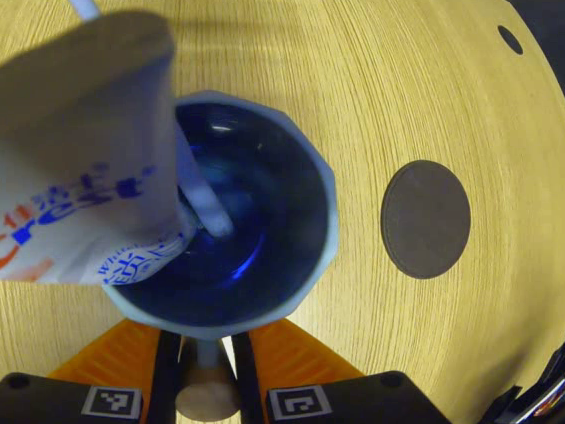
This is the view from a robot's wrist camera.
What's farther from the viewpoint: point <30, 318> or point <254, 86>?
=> Point <254, 86>
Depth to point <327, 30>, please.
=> 0.238 meters
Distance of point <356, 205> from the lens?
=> 0.225 meters
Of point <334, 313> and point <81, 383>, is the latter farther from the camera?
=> No
